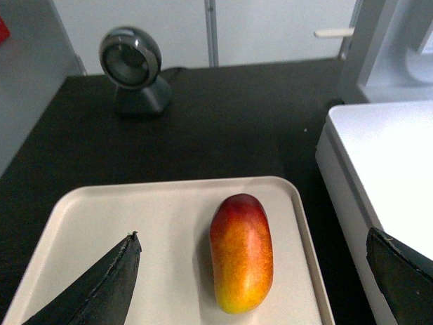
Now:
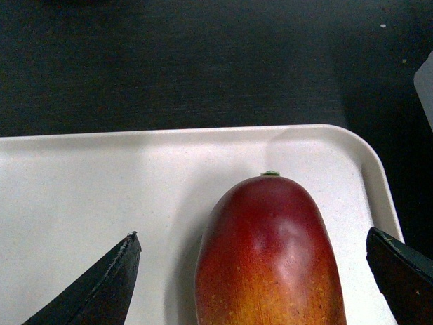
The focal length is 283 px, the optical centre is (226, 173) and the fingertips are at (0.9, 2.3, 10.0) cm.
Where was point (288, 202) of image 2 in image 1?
[249, 202]
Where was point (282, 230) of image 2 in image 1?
[247, 213]
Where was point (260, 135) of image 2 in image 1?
[238, 183]
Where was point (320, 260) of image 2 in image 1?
[263, 226]
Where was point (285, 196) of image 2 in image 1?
[248, 200]
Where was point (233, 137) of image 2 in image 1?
[225, 183]
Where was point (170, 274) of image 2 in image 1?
[194, 247]
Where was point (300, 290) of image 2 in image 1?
[254, 236]
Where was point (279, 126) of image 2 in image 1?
[248, 177]
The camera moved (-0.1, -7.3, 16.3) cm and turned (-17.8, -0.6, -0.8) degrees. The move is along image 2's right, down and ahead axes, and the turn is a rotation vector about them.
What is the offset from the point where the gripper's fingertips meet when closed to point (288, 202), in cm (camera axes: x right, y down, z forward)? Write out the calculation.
Match in image 1: (249, 202)
Lens distortion: small
Corrected for the turn = (249, 202) rotated by (17.8, 0.6, 0.8) degrees = (253, 113)
Disparity in y = 113 - 202 = -89 px
Pixels from centre = 113 - 173 = -60 px
Depth = (focal length × move down - pixels from centre × move ahead) / disparity = (283 × (-7.3) - (-60) × 16.3) / (-89) = (-2065.9 - (-978)) / (-89) = -1087.9 / (-89) = 12.2 cm
Right of the camera = (x - centre x) × depth / focal length = (288 - 226) × 12.2 / 283 = 2.7 cm
Down from the camera = (y - centre y) × depth / focal length = (202 - 173) × 12.2 / 283 = 1.3 cm
From the fingertips = (right, down, depth) - fingertips = (2.7, 1.3, 12.2) - (0.9, 2.3, 10.0) = (1.8, -1.0, 2.2) cm
Would closing now pinch that exact spot? no
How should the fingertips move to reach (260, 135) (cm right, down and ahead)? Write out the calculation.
Match in image 1: (238, 183)
Lens distortion: small
Corrected for the turn = (238, 183) rotated by (17.8, 0.6, 0.8) degrees = (242, 93)
Disparity in y = 93 - 135 = -42 px
Pixels from centre = 93 - 173 = -80 px
Depth = (focal length × move down - pixels from centre × move ahead) / disparity = (283 × (-7.3) - (-80) × 16.3) / (-42) = (-2065.9 - (-1304)) / (-42) = -761.9 / (-42) = 18.1 cm
Right of the camera = (x - centre x) × depth / focal length = (260 - 226) × 18.1 / 283 = 2.2 cm
Down from the camera = (y - centre y) × depth / focal length = (135 - 173) × 18.1 / 283 = -2.4 cm
From the fingertips = (right, down, depth) - fingertips = (2.2, -2.4, 18.1) - (0.9, 2.3, 10.0) = (1.3, -4.7, 8.1) cm
Would closing now pinch that exact spot? no
